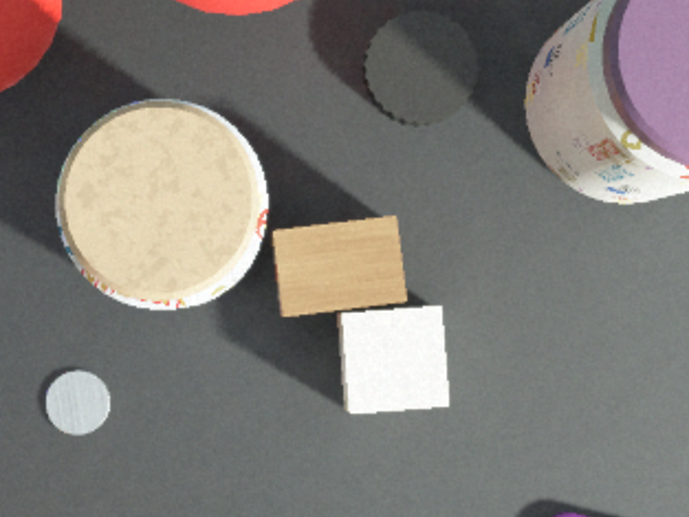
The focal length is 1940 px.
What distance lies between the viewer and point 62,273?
64.3 centimetres

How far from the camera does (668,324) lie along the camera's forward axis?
0.653m

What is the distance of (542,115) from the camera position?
0.614m

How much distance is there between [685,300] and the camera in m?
0.654

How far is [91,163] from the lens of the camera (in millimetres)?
534

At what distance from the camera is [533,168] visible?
65.2cm
